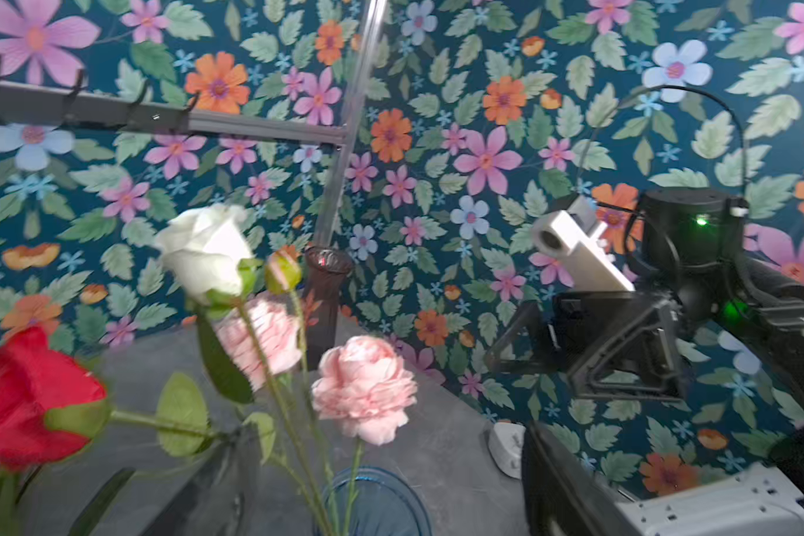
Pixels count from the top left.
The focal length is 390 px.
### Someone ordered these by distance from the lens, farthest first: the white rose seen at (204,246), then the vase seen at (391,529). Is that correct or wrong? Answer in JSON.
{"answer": "wrong"}

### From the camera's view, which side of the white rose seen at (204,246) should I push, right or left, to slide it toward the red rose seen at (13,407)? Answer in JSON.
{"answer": "right"}

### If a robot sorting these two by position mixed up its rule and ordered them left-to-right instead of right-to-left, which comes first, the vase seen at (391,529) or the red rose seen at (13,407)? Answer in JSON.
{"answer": "the red rose"}

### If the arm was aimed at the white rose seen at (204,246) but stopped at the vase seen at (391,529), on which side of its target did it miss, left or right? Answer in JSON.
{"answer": "right"}

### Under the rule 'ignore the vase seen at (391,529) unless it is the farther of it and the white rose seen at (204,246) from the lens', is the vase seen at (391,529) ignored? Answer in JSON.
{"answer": "no"}

